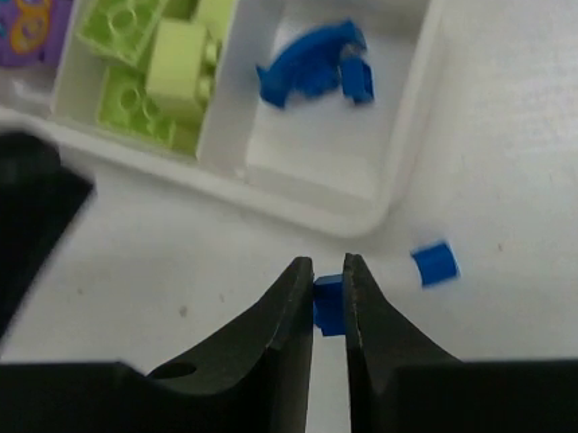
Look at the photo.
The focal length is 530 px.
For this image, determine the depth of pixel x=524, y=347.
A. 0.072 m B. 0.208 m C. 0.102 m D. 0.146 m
B
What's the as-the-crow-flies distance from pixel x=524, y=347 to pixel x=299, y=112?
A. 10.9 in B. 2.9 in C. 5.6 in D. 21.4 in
C
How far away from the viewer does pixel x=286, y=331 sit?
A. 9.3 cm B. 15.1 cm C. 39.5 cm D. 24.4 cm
A
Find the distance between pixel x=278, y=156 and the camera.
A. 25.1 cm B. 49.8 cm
A
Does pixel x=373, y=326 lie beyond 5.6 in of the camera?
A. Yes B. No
B
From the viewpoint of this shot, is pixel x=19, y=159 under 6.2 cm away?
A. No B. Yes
A
